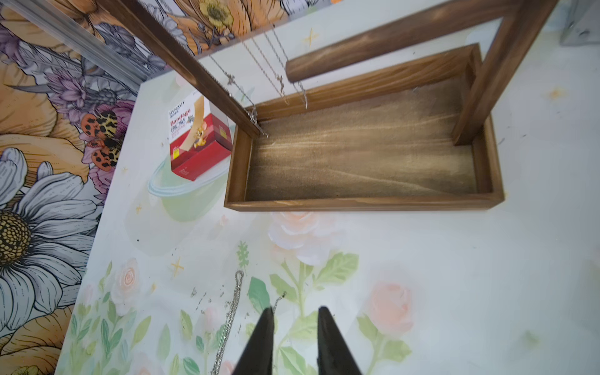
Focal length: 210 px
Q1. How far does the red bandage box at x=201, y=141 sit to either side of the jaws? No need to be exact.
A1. 16 cm left

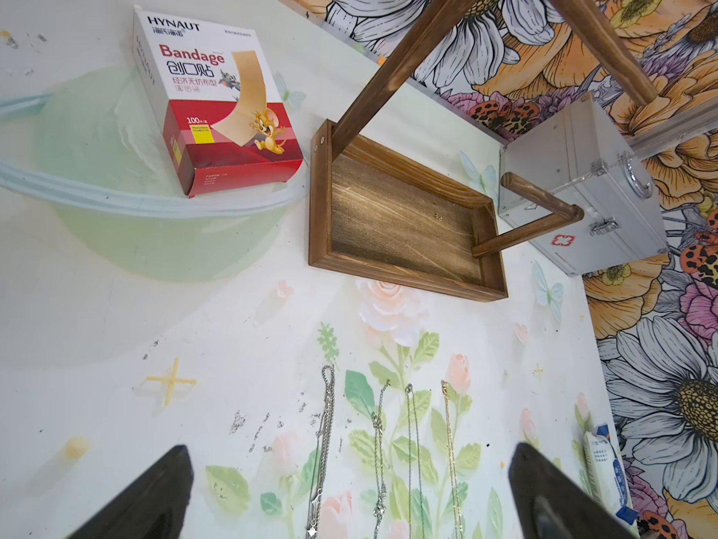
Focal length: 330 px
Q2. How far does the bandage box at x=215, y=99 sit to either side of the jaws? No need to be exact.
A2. 12 cm left

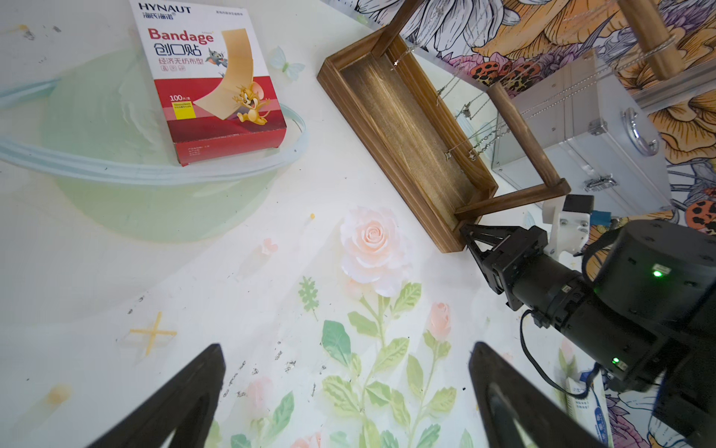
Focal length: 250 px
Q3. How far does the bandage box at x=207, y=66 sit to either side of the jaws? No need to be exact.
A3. 14 cm left

